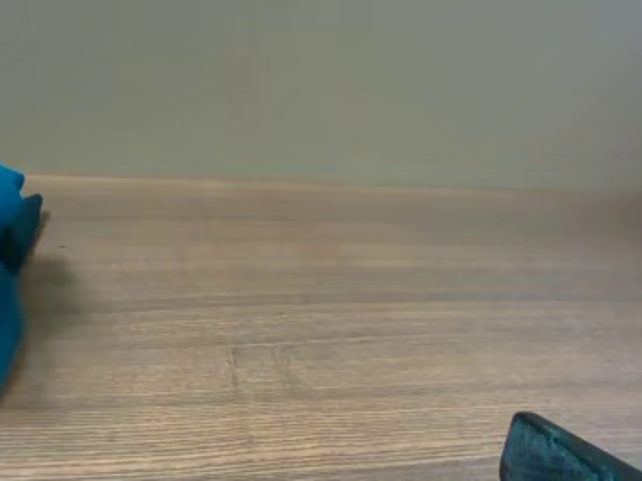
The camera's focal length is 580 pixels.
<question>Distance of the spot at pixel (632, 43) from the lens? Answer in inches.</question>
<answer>It's 27.2 inches away.</answer>
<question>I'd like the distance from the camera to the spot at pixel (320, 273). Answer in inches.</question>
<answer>I'd estimate 19.5 inches.</answer>
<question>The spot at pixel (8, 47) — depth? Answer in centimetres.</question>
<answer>Maybe 49.8 centimetres.</answer>
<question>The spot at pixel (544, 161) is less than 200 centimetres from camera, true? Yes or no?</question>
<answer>Yes.</answer>
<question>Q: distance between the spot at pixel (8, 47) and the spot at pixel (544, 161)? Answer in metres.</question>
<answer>I'd say 0.614 metres.</answer>
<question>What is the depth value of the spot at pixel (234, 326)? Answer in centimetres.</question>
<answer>The depth is 40.8 centimetres.</answer>
